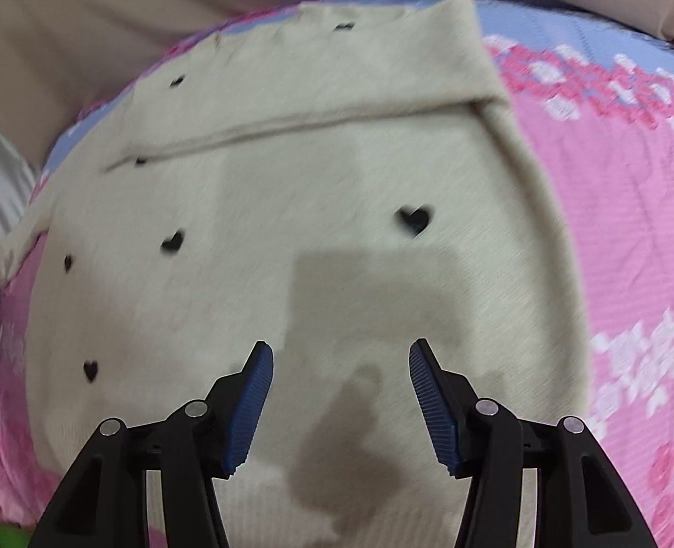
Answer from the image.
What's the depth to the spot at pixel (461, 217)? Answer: 0.145m
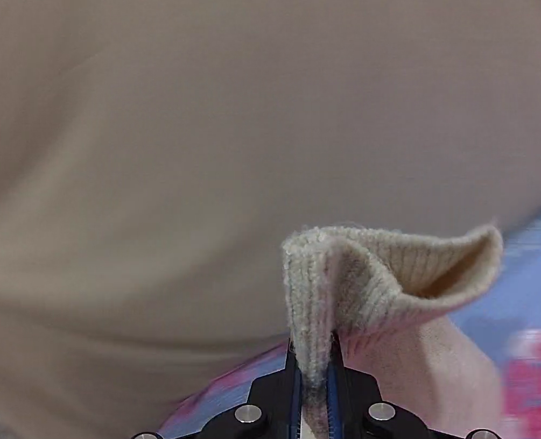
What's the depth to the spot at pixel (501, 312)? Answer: 0.259m
